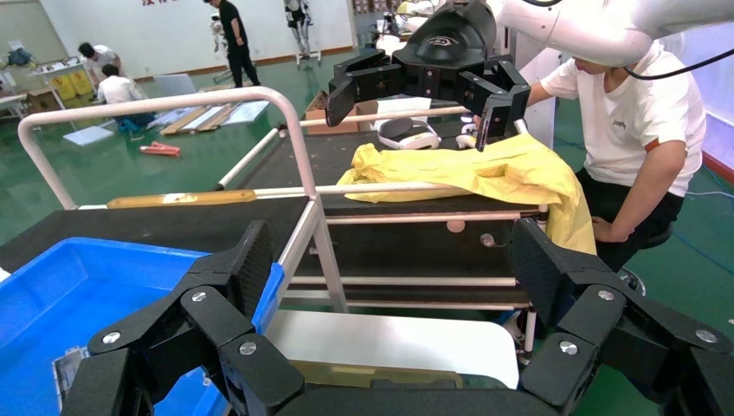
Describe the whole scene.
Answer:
A cart with a pale metal frame and dark shelves stands in a room with a green floor, holding a yellow cloth and a white and black headset-like object. A blue plastic bin is at the lower left, and black gripper parts and a white robot arm reach into view. Several people are in the room, including one in a white shirt at the right and one in dark clothes standing near the back wall.
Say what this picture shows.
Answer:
A metal-framed cart with dark shelves and a yellow cloth on it stands in a green-floored workspace, with black gripper parts in the foreground and people working around it.
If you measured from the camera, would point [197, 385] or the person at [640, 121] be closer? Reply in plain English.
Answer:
Point [197, 385] is closest.
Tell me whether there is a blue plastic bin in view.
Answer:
Yes, at the lower left.
